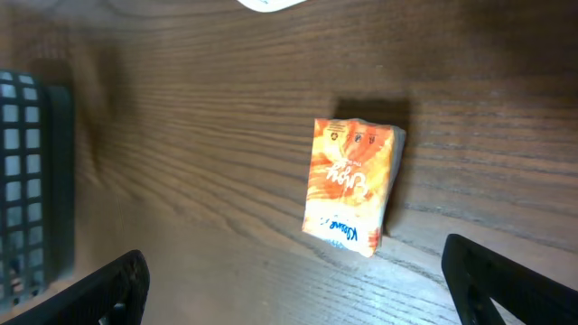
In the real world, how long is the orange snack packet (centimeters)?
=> 7.5
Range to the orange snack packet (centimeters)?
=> 16.3
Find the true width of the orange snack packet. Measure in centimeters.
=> 4.8
